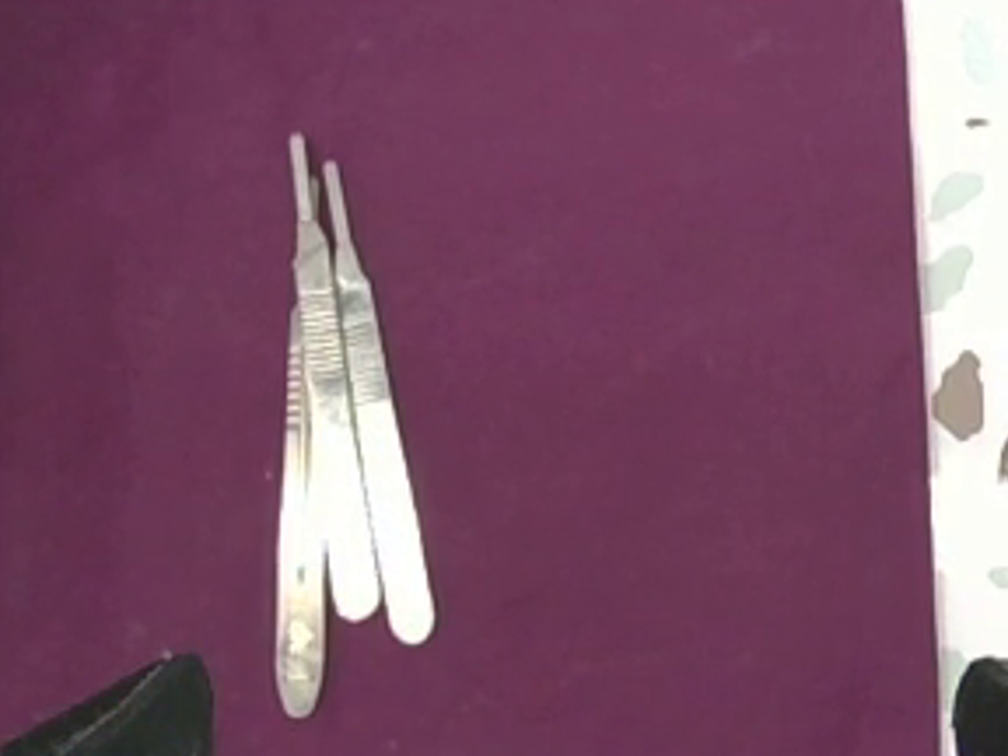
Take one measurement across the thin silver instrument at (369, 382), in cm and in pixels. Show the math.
Physical size ≈ 12.4 cm
Opposite edges: (329, 162), (416, 641)
Size in pixels = sqrt((416 - 329)^2 + (641 - 162)^2) = 487 px
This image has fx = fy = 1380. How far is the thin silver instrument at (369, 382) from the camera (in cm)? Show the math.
Distance = focal length * physical size / size in pixels = 1380 * 12.4 / 487 = 35.1 cm
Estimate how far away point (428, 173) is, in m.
0.346
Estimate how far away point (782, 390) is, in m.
0.324
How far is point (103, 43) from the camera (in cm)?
36.6
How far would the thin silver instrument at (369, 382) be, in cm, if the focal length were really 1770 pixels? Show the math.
Distance = focal length * physical size / size in pixels = 1770 * 12.4 / 487 = 45.1 cm
